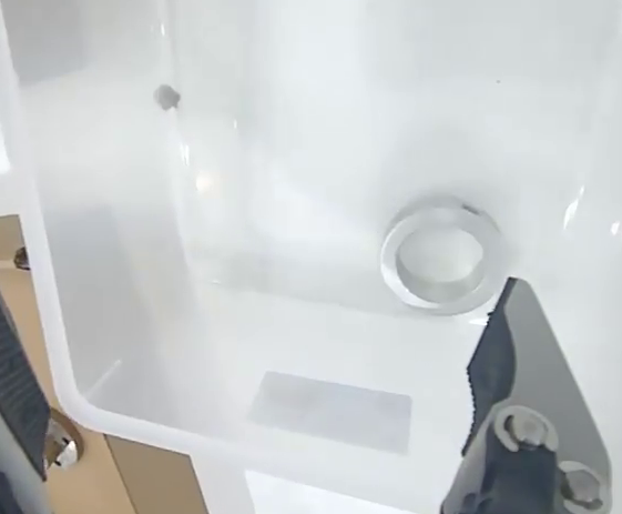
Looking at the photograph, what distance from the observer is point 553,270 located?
23.8 centimetres

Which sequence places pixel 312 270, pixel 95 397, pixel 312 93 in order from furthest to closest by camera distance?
pixel 312 270, pixel 312 93, pixel 95 397

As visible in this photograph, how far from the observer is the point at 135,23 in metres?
0.215

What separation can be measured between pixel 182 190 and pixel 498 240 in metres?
0.142

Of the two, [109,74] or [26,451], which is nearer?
[26,451]

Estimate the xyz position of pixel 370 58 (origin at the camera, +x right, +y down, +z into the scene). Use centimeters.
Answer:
(2.3, -7.7, 21.3)

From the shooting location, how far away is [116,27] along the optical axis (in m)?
0.206

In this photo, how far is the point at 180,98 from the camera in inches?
9.12

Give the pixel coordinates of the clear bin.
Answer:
(396, 3)

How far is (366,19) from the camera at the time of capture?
0.680ft

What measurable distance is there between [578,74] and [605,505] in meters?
0.163

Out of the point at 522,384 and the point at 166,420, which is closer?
the point at 522,384

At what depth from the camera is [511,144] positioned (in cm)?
22.0

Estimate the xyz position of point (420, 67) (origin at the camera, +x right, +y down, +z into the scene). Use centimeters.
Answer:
(4.1, -7.2, 21.2)

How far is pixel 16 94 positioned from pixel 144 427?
4.95 inches

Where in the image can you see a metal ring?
[438,258]

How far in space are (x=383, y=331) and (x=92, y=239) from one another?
143mm

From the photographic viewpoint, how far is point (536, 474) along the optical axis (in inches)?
3.36

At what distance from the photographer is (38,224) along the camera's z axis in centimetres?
17.2
